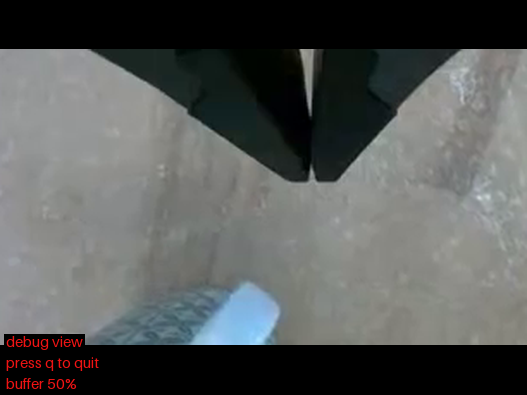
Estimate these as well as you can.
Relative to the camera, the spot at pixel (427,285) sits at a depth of 25.0 cm.
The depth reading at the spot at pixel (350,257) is 25.5 cm.
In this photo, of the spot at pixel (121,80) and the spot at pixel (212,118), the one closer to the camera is the spot at pixel (212,118).
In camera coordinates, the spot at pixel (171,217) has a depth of 27.0 cm.
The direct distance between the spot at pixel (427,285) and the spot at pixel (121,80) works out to 16.5 cm.
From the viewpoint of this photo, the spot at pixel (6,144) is 28.3 cm away.
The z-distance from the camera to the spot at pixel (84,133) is 27.3 cm.
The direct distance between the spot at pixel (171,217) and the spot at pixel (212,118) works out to 19.3 cm.
